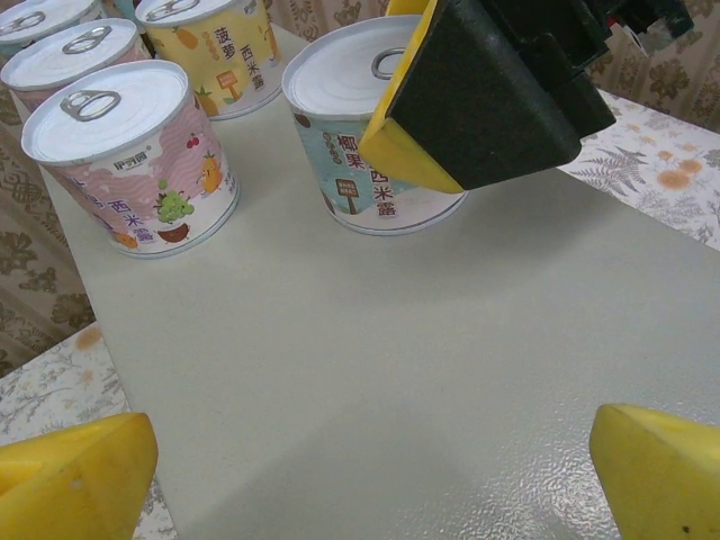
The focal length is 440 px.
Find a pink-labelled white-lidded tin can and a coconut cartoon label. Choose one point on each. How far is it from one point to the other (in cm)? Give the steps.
Pink-labelled white-lidded tin can: pixel (126, 140), depth ≈ 17.3 cm
Coconut cartoon label: pixel (163, 191), depth ≈ 19.2 cm
Difference in the image plane ≈ 1.8 cm
Depth difference = 19.2 − 17.3 = 1.9 cm
Total distance = √(difference in the image plane² + depth difference²) = √(1.8² + 1.9²) = 2.6 cm
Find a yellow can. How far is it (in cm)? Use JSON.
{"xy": [221, 39], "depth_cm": 25.0}
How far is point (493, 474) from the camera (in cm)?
13.1
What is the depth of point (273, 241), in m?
0.209
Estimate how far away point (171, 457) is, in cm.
15.2
